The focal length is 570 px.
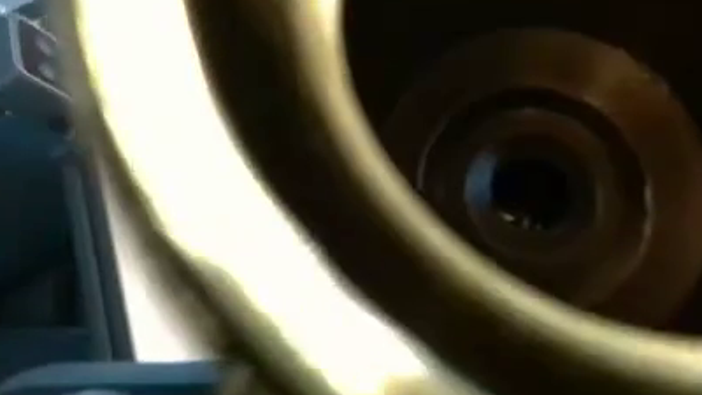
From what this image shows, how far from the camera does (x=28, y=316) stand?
726mm

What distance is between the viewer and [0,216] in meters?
0.687

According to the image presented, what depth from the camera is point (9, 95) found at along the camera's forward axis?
0.330 meters

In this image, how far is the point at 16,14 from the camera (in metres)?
0.327

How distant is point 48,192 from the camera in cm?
68.5

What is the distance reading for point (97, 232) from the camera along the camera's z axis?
12.93 inches

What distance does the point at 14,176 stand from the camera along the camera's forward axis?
0.681 metres

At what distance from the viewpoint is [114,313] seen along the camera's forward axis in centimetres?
31.2
